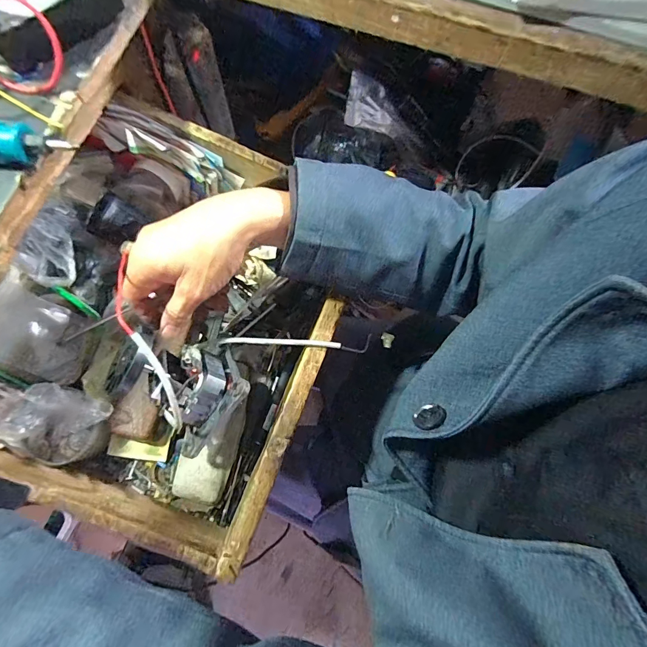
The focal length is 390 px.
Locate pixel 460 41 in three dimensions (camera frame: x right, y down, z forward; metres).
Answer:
(0.115, -0.239, 0.354)

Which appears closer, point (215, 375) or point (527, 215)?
point (527, 215)

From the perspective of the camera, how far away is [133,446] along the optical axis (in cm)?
41.5

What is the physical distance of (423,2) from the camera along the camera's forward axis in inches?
13.67

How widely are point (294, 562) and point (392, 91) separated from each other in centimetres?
102.9

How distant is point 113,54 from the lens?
1.125ft

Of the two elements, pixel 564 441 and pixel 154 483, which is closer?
pixel 564 441

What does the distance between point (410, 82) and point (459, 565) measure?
67.4cm

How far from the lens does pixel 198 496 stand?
1.275 ft

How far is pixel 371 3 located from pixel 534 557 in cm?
43.4

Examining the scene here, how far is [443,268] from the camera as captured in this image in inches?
14.69

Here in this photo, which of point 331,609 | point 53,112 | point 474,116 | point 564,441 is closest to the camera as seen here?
point 564,441

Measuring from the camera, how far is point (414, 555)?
239 mm

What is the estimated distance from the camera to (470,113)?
65.6 cm

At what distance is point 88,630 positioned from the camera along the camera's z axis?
6.96 inches

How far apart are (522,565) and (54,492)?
0.366m

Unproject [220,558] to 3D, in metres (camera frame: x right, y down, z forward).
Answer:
(-0.092, 0.210, 0.333)

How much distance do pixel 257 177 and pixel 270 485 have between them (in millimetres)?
321

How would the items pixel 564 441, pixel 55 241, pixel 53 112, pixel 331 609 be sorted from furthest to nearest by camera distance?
1. pixel 331 609
2. pixel 55 241
3. pixel 53 112
4. pixel 564 441

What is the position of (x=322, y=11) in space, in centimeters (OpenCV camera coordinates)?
(-0.2, -28.2, 37.1)

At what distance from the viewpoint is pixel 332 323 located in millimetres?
387

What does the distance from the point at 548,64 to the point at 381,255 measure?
0.690 feet

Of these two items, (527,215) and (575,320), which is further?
(527,215)
